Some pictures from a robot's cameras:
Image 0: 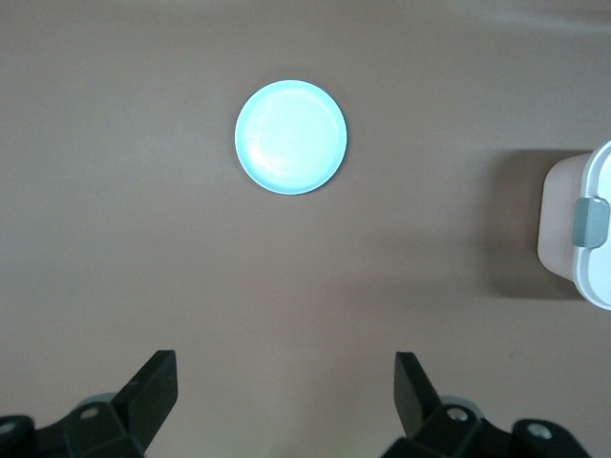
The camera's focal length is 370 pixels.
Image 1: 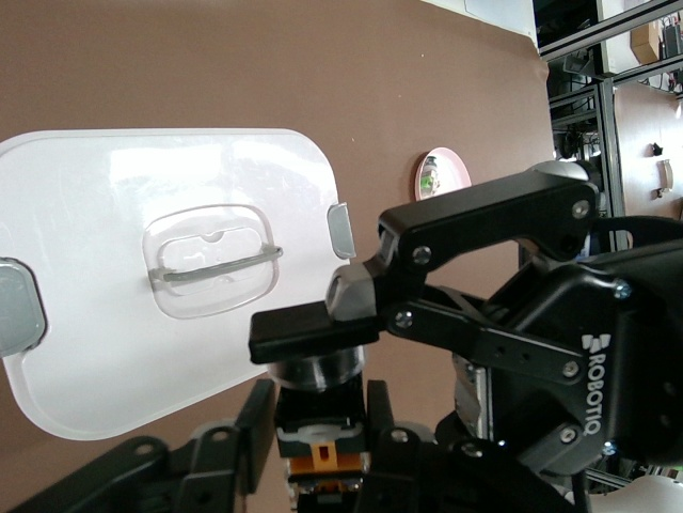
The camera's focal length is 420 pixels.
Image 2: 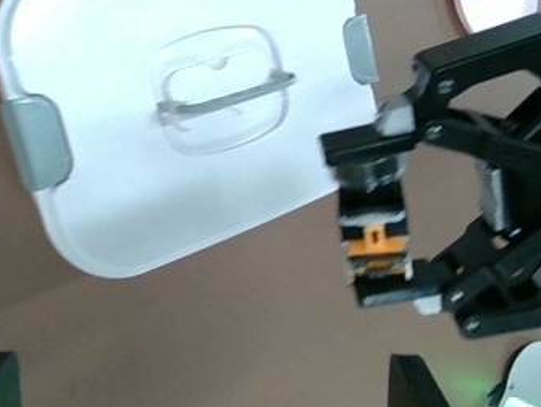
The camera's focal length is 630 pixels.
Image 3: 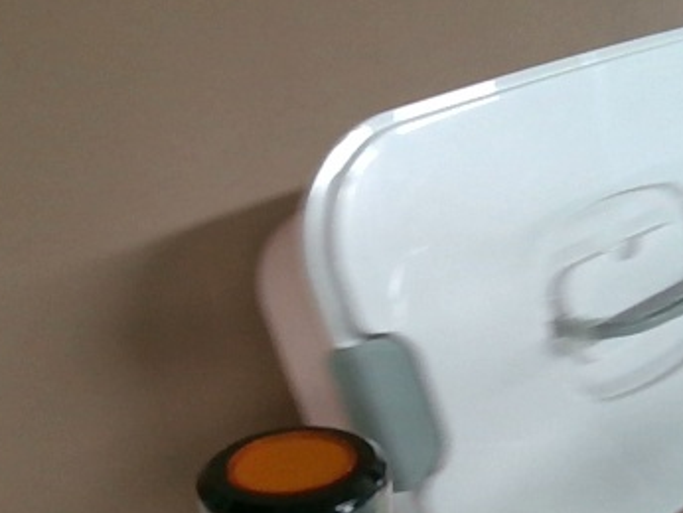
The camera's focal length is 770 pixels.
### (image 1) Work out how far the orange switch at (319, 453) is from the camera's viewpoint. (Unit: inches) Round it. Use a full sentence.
The orange switch at (319, 453) lies at roughly 5 in from the camera.

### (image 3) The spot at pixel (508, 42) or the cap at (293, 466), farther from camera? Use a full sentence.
Of the spot at pixel (508, 42) and the cap at (293, 466), the one with the larger depth is the spot at pixel (508, 42).

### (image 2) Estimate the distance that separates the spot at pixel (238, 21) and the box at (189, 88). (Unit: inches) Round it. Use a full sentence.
From the spot at pixel (238, 21) to the box at (189, 88) it is 3 in.

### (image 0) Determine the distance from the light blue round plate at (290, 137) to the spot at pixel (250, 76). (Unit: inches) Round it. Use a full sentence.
In the real scene, the light blue round plate at (290, 137) and the spot at pixel (250, 76) are separated by 5 in, point to point.

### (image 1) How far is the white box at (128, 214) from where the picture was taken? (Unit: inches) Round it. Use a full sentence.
The white box at (128, 214) lies at roughly 13 in from the camera.

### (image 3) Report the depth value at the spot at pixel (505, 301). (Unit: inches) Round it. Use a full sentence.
The picture puts the spot at pixel (505, 301) at a depth of 14 in.

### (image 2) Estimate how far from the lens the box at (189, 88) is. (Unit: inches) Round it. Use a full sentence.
The box at (189, 88) has a depth from the camera of 19 in.

